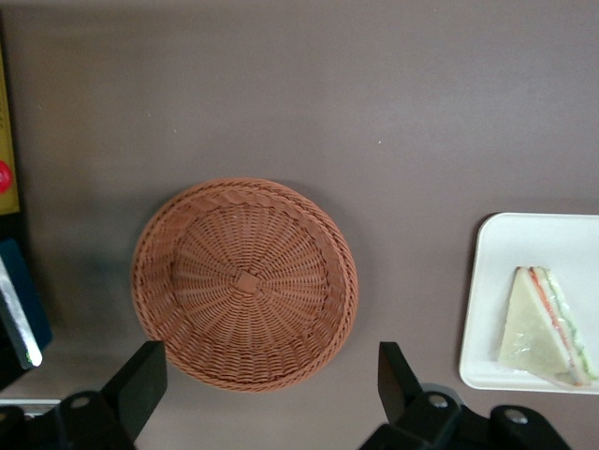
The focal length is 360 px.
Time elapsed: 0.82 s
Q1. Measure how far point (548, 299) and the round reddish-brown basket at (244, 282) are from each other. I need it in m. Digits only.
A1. 0.414

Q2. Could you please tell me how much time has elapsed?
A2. The time elapsed is 0.82 s.

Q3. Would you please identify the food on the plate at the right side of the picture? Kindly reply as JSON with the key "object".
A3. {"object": "sandwich"}

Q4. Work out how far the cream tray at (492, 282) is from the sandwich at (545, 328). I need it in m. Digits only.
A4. 0.085

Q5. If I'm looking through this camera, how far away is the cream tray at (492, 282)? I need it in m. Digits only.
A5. 0.504

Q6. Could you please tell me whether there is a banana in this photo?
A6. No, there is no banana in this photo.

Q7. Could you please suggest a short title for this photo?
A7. Robot gripper above a grey tabletop

